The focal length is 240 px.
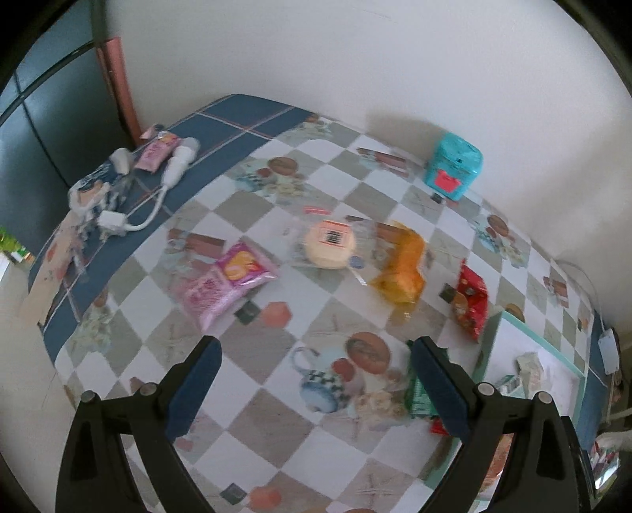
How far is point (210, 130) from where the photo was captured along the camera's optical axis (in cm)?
41.2

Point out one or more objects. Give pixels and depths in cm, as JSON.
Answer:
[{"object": "orange packet", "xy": [401, 266], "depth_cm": 23.8}, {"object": "red packet", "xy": [470, 302], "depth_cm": 22.8}, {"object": "green packet", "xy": [419, 397], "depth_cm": 19.5}, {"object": "pink packet", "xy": [227, 284], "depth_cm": 22.5}, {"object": "teal tin", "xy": [452, 166], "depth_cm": 30.3}]

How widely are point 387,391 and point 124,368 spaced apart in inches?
11.72

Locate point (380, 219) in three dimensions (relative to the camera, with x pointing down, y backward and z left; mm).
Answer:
(-72, -322, -91)

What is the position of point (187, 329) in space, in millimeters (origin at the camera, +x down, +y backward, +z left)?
(64, -234, 139)

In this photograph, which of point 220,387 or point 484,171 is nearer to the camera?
point 220,387

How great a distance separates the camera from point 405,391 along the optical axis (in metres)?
0.221

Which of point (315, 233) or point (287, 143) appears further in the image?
point (287, 143)

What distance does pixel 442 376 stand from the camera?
0.076 m

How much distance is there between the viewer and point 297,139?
0.397 meters

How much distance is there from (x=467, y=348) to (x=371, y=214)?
0.221m

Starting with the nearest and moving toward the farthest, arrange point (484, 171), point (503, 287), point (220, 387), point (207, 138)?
1. point (220, 387)
2. point (503, 287)
3. point (484, 171)
4. point (207, 138)

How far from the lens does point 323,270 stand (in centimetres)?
28.0

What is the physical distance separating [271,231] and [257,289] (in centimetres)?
7.9

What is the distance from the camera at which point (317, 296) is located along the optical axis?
264 millimetres

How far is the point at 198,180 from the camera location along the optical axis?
336mm

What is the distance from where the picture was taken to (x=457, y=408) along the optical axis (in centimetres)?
6.2

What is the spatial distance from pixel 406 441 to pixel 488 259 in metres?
0.285
